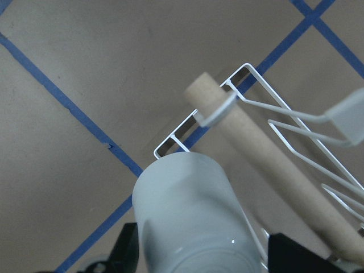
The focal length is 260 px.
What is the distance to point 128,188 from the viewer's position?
0.936ft

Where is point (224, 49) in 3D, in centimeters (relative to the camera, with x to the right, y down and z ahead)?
(4.2, -8.9, 27.1)

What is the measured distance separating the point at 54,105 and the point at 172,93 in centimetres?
12.5

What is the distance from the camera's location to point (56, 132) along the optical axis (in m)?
0.282

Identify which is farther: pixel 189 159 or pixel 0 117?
pixel 0 117

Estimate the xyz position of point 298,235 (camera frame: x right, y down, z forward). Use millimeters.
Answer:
(124, 107, 284)

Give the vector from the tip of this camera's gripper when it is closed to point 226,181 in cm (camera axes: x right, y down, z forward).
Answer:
(1.9, -2.6, 2.6)

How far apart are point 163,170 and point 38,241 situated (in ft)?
0.694

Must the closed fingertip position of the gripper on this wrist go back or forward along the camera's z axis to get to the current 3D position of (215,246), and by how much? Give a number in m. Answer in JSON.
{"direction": "back", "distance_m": 0.037}

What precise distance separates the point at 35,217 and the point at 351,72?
370 mm

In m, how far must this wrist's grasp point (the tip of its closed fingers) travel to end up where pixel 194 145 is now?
0.128

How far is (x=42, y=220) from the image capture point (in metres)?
0.291

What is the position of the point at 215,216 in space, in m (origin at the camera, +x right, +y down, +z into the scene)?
(0.017, 0.041, 0.136)

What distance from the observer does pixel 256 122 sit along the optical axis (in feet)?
0.902

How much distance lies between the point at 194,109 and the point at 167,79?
4.2cm

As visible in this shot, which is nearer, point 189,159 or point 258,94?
point 189,159

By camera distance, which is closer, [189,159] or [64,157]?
[189,159]

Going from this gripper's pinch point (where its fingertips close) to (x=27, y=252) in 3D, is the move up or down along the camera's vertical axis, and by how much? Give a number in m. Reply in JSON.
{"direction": "down", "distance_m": 0.072}

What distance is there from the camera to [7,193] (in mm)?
289

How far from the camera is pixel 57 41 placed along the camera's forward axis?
0.274 m

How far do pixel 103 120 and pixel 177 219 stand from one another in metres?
0.174

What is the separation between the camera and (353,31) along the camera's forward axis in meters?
0.265

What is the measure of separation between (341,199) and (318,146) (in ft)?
0.204

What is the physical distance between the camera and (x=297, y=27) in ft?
0.876

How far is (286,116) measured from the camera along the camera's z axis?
10.73 inches
